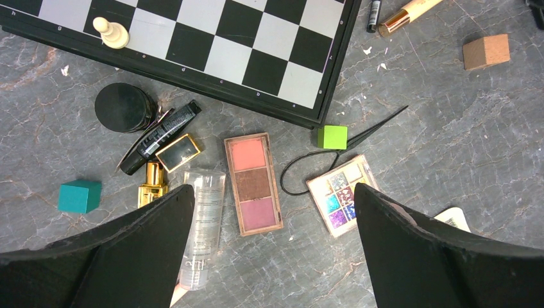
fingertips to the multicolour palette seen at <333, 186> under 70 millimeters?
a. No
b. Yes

a

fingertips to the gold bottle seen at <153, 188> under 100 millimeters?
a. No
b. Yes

a

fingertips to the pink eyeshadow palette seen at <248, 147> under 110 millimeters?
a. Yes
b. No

b

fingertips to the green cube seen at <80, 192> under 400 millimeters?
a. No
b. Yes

b

